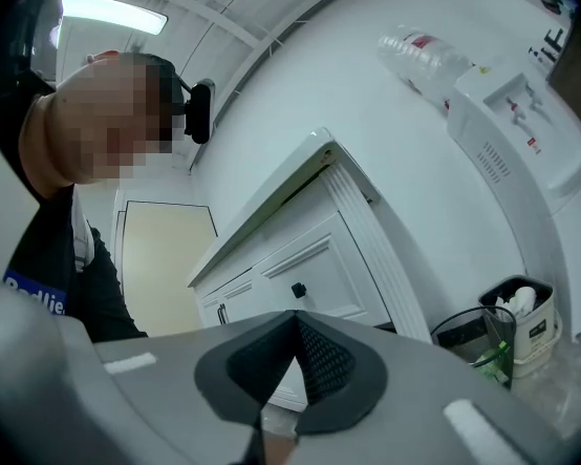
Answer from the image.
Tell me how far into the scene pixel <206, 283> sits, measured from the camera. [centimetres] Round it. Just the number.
70

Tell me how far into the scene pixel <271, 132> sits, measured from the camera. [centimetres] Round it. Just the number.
113

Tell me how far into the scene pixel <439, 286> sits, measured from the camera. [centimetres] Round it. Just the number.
45

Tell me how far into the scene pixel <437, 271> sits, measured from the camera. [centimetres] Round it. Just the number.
46

